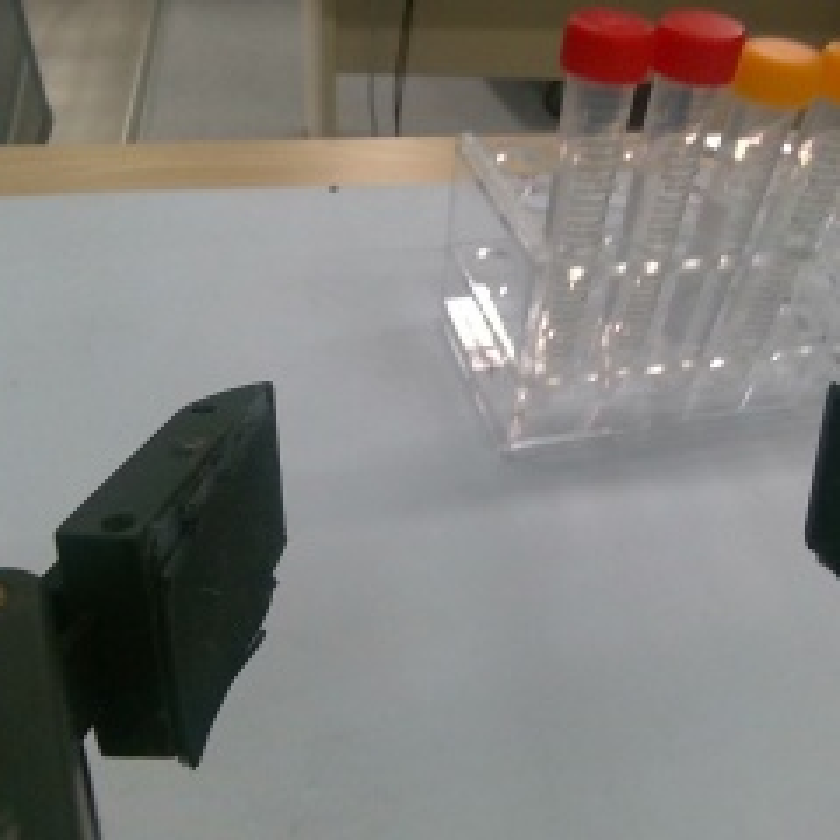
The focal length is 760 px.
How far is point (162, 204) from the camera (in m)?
0.342
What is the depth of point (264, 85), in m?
2.248
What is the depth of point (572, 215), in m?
0.213
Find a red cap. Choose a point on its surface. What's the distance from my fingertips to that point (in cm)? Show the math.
Where the fingertips would meet: pixel (535, 433), depth ~ 11.2 cm
Red cap: pixel (607, 36), depth ~ 17.7 cm
Forward = object depth - fingertip depth = 17.7 - 11.2 = 6.5 cm
Right of the fingertips ~ 2.3 cm
Down from the fingertips ~ -9.2 cm
Straight-line distance = sqrt(forward**2 + right**2 + down**2) = sqrt(6.5**2 + 2.3**2 + (-9.2)**2) = 11.5 cm
